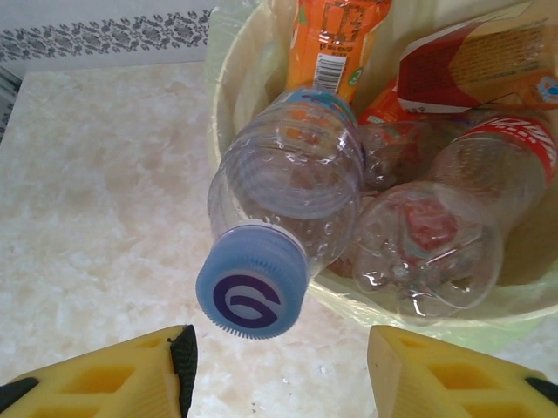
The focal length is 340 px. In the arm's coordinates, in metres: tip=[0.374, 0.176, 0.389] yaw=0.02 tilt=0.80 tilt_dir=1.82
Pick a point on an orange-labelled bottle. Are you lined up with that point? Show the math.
Orange-labelled bottle: pixel (336, 39)
Spot straight below the gripper: (287, 340)
Gap right in the image ≈ 0.020 m
Gap up in the image ≈ 0.181 m
Image right, in the arm's axes = (cos(yaw), sin(yaw)) = (cos(0.02), sin(0.02)) = (1.000, 0.020)
Image up, in the arm's axes = (-sin(yaw), cos(yaw)) = (-0.020, 1.000)
Move = gap right × image right + gap up × image up = 0.020 × (1.000, 0.020) + 0.181 × (-0.020, 1.000) = (0.016, 0.181) m
New position = tip + move = (0.374, 0.176) + (0.016, 0.181) = (0.390, 0.357) m
Length of the move = √(0.016² + 0.181²) = 0.182 m
Lined up (within 0.02 m)? 0.182 ≥ 0.02, so no
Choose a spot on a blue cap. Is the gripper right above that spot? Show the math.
Blue cap: pixel (253, 283)
Spot straight below the gripper: (287, 340)
Gap right in the image ≈ -0.006 m
Gap up in the image ≈ 0.015 m
Image right, in the arm's axes = (cos(yaw), sin(yaw)) = (cos(0.02), sin(0.02)) = (1.000, 0.020)
Image up, in the arm's axes = (-sin(yaw), cos(yaw)) = (-0.020, 1.000)
Move = gap right × image right + gap up × image up = -0.006 × (1.000, 0.020) + 0.015 × (-0.020, 1.000) = (-0.006, 0.015) m
New position = tip + move = (0.374, 0.176) + (-0.006, 0.015) = (0.368, 0.191) m
Length of the move = √((-0.006)² + 0.015²) = 0.016 m
Lined up (within 0.02 m)? 0.016 < 0.02, so yes
